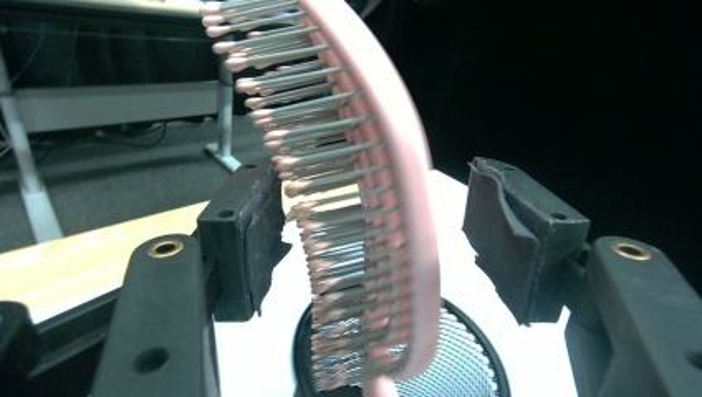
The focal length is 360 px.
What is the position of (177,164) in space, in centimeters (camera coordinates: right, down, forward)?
(-82.6, -16.4, 170.9)

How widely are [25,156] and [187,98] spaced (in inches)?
24.50

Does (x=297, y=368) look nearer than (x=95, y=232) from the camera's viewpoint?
Yes

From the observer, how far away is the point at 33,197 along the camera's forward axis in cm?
126.4

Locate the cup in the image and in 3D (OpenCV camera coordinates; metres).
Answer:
[464, 364], at (0.052, 0.076, 0.164)

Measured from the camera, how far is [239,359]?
23.9 centimetres

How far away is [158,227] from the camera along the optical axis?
354mm

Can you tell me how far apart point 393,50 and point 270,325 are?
1.20m

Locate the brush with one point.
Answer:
(365,205)

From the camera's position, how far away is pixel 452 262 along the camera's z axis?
37.7cm

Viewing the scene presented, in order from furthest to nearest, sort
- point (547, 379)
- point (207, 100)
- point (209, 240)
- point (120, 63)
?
point (207, 100) → point (120, 63) → point (547, 379) → point (209, 240)

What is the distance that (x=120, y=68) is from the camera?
4.719 ft

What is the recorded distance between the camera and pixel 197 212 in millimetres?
389

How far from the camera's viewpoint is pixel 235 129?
2164 millimetres

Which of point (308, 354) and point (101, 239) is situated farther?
point (101, 239)

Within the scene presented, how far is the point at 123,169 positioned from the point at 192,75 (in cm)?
53.4

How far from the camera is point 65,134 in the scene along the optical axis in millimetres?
1651

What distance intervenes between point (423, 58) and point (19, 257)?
1.11 meters

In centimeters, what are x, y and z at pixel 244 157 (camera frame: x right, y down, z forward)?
(-56.5, -21.6, 190.0)
